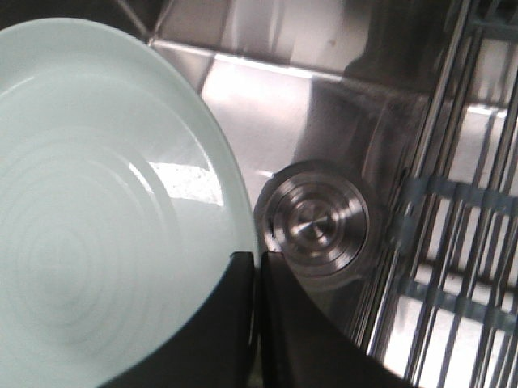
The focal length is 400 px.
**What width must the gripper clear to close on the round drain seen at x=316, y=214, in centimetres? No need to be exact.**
Approx. 12 cm

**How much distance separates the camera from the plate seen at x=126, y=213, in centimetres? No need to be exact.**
Approx. 16 cm

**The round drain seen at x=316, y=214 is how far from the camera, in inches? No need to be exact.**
Approx. 17 in

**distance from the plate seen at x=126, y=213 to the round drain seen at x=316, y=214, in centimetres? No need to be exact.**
Approx. 30 cm

